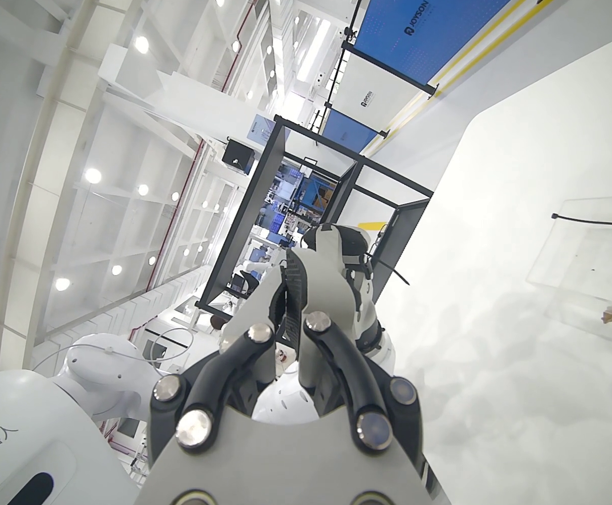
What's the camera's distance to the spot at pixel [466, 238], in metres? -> 0.421 m.
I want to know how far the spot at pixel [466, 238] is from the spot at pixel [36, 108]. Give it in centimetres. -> 307.4 cm.
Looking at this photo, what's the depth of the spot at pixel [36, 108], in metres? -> 1.718 m.
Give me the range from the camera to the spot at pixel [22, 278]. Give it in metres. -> 1.902 m.
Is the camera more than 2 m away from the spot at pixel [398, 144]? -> Yes.
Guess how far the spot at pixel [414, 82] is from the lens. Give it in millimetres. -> 2743 mm.
